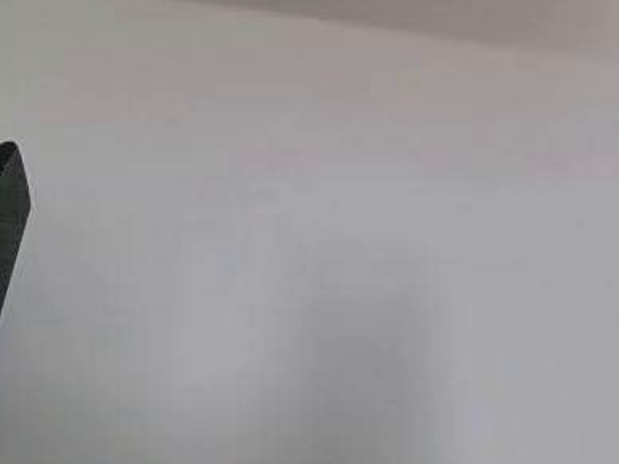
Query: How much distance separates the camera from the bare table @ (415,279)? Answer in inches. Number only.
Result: 10.5
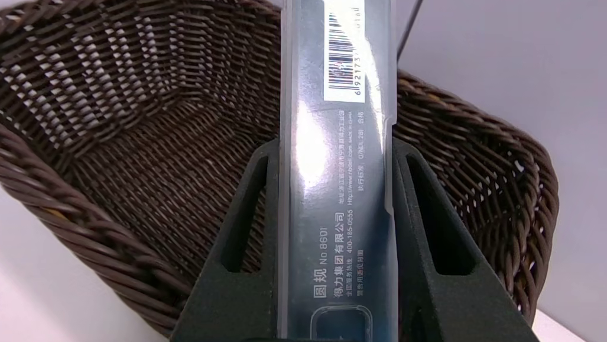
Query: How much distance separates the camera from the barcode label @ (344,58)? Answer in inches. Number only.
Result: 4.9
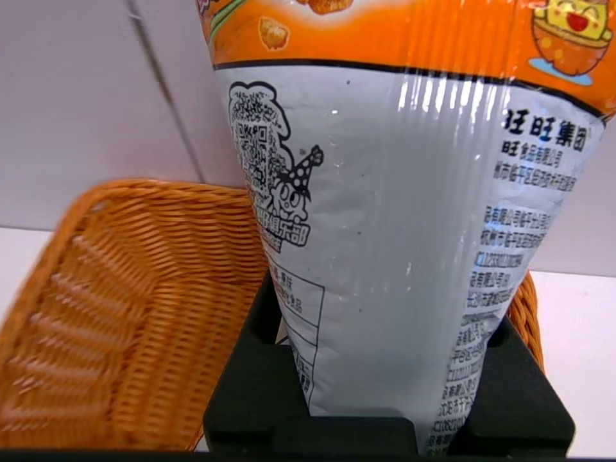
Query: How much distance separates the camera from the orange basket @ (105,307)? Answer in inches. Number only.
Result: 11.4
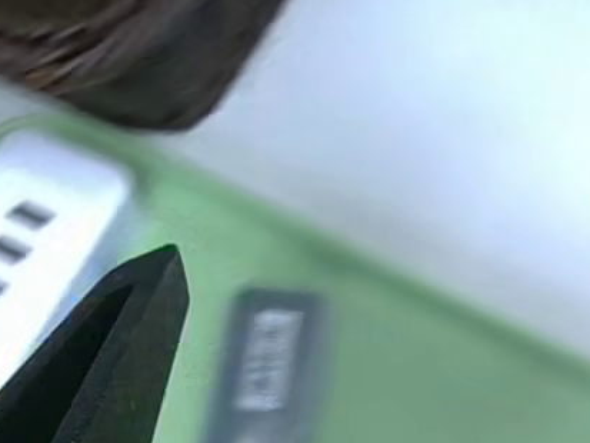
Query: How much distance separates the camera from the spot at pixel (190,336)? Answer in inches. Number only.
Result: 13.4
